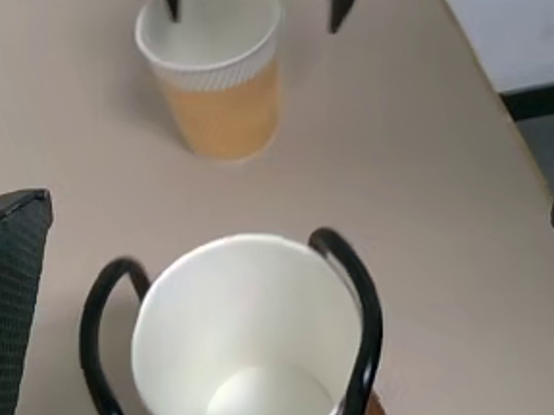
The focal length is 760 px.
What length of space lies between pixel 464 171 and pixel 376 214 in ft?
0.174

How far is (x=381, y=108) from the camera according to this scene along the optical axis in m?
0.430

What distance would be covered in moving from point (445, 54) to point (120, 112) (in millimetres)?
194

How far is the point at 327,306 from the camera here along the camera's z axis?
27.1cm

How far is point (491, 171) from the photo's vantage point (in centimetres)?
40.1

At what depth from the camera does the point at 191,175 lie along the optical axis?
0.415 meters

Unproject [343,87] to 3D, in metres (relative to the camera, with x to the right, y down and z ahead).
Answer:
(0.038, -0.070, 0.441)

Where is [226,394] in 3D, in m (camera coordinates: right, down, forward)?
(-0.022, 0.078, 0.324)

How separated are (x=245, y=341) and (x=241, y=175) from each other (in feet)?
0.423

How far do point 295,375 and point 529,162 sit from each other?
174 mm

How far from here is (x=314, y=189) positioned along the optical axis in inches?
15.89

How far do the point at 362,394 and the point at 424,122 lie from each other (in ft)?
0.757

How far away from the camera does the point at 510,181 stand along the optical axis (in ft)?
1.301

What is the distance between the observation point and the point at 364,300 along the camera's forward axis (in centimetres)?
22.8

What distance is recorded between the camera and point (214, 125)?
1.281 ft

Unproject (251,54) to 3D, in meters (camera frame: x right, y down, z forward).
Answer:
(-0.012, -0.072, 0.352)

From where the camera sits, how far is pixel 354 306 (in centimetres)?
25.2
